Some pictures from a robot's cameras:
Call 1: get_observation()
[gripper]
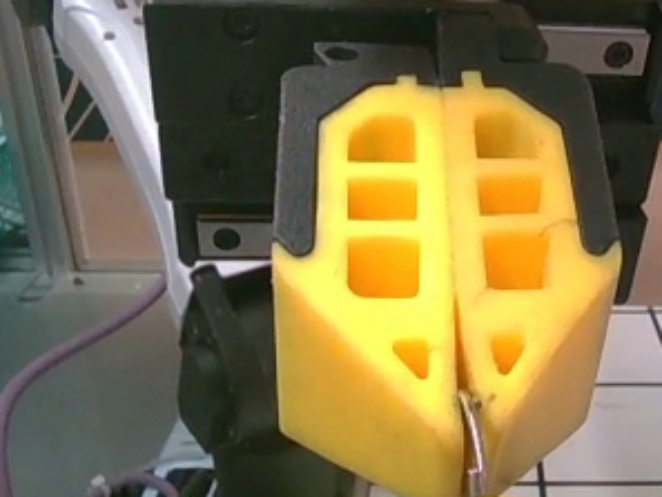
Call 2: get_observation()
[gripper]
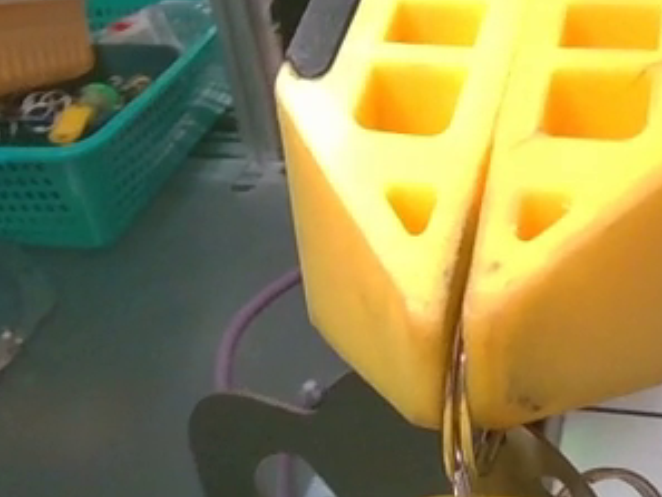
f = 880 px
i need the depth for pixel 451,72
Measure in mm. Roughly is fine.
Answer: 93 mm or so.
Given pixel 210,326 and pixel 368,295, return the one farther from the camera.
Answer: Pixel 210,326 is more distant.
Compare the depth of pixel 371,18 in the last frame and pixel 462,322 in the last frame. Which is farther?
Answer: That's pixel 371,18 in the last frame.
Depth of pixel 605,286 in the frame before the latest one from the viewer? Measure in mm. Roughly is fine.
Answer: That's 122 mm.
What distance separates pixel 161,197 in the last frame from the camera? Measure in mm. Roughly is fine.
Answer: It's roughly 773 mm from the lens.
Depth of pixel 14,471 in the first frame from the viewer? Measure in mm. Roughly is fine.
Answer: Depth: 549 mm.
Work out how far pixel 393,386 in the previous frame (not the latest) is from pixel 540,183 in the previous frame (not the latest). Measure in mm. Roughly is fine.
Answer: Close to 42 mm.
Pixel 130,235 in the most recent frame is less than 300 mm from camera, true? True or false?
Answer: false
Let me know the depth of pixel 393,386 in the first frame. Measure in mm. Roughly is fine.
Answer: 112 mm or so.
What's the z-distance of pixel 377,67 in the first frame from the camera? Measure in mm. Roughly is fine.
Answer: Maybe 153 mm.
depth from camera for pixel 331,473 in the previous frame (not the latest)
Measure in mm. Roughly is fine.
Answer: 456 mm.
